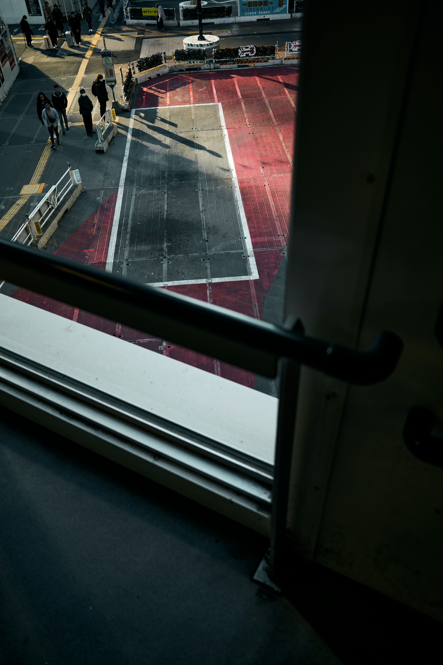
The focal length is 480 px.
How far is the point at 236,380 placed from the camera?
28.9ft

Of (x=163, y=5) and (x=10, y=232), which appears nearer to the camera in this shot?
(x=10, y=232)

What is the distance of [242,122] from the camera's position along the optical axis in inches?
613

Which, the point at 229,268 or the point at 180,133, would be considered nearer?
the point at 229,268

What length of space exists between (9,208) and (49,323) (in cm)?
1164

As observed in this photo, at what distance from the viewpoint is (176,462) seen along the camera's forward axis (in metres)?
1.70

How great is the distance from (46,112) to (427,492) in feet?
48.7

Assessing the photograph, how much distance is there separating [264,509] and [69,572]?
70cm

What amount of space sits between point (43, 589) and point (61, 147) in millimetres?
15117

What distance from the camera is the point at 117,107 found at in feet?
54.6

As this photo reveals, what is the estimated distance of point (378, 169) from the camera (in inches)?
30.8

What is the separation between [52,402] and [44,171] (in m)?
13.3

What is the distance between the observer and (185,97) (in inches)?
685

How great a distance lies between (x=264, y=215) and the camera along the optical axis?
1210cm

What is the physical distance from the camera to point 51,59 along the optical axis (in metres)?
20.8

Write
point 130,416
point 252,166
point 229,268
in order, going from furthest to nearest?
1. point 252,166
2. point 229,268
3. point 130,416

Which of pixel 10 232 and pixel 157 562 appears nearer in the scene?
pixel 157 562

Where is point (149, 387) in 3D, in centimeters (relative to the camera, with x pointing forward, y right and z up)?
(182, -27, -21)

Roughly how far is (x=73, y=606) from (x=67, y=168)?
13970mm

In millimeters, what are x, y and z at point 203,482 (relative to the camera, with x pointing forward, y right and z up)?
(1666, -64, -518)

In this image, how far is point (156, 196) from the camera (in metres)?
12.8

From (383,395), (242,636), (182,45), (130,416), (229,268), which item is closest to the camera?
(383,395)

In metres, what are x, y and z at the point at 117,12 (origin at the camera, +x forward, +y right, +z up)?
(26.12, -5.66, 17.38)
